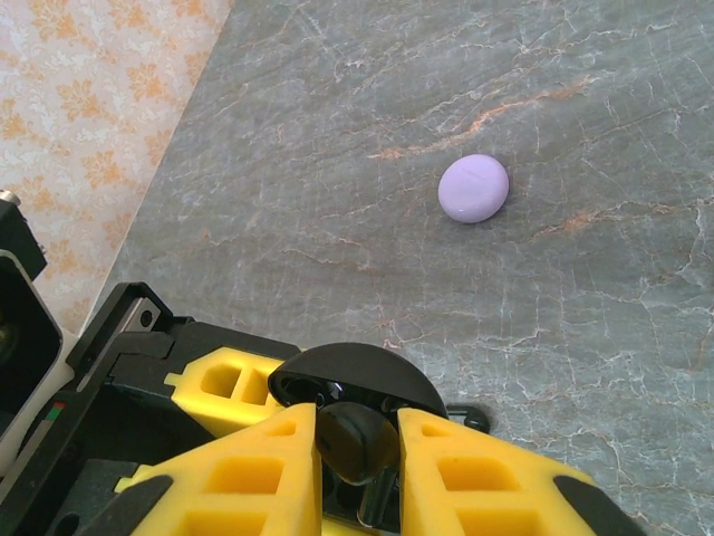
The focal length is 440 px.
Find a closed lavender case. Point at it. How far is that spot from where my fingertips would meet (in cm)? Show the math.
Where the fingertips would meet: pixel (363, 428), depth ≈ 9.3 cm
Closed lavender case: pixel (474, 188), depth ≈ 29.7 cm
Forward = object depth - fingertip depth = 29.7 - 9.3 = 20.4 cm
Right of the fingertips ≈ 7.7 cm
Down from the fingertips ≈ -8.7 cm
Straight-line distance = √(forward² + right² + down²) = √(20.4² + 7.7² + (-8.7)²) = 23.5 cm
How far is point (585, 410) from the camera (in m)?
0.240
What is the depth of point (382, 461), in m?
0.086
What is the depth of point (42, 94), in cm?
55.3
